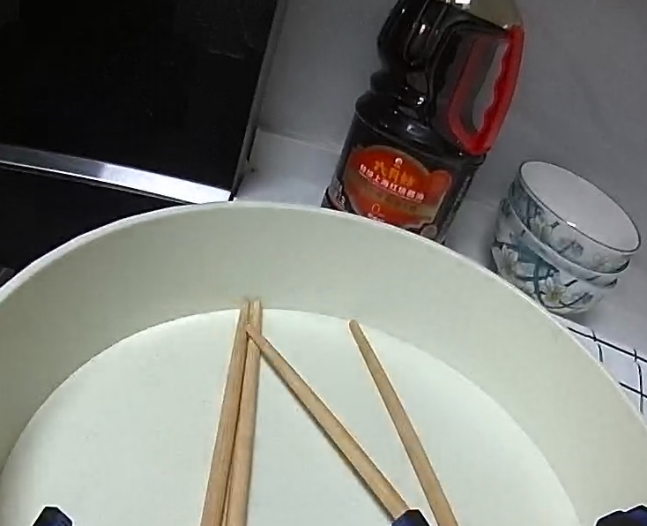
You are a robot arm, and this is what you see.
<question>Who's farther from the camera here, the surface at (2, 439) or the soy sauce bottle located at (435, 123)?</question>
<answer>soy sauce bottle located at (435, 123)</answer>
<question>Who's farther from the camera here, the surface at (78, 241) or the surface at (487, 238)?</question>
<answer>surface at (487, 238)</answer>
<question>Who's farther from the camera here, the surface at (330, 498) or the surface at (532, 431)?</question>
<answer>surface at (532, 431)</answer>
<question>Could you estimate how far the surface at (91, 196) is from the camera, in cm?</question>
<answer>37.4</answer>
<question>So how far away from us is the surface at (412, 53) in this picture, in cm?</question>
<answer>33.3</answer>
<question>What's the 3D distance the soy sauce bottle located at (435, 123) to the surface at (78, 241), in cm?</question>
<answer>25.4</answer>
